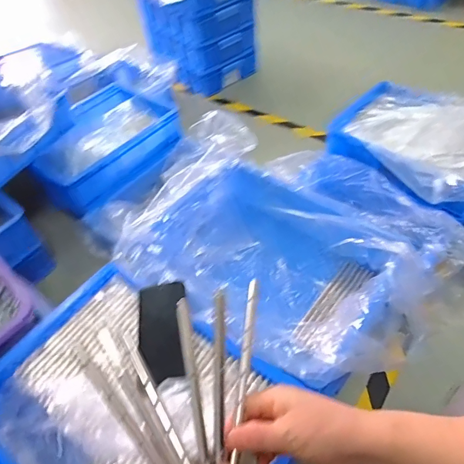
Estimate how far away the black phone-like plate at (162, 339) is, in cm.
58.0
